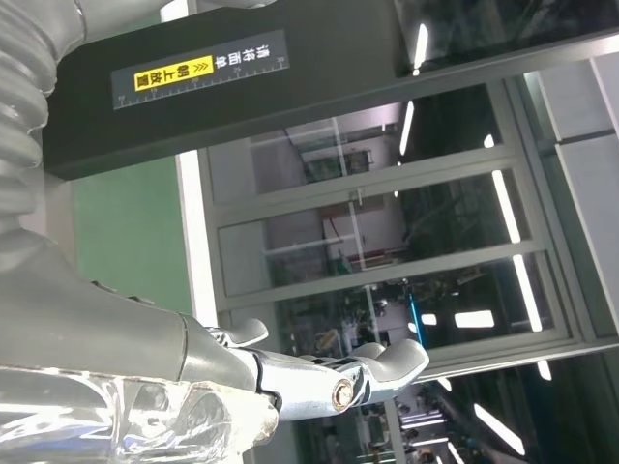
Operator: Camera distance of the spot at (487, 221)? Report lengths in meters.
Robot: approx. 3.10 m
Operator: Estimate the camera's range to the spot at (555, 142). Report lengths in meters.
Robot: approx. 2.83 m
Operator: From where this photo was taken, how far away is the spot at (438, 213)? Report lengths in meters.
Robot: approx. 3.21 m
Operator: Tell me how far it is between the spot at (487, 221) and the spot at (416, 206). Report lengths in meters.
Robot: approx. 0.53 m
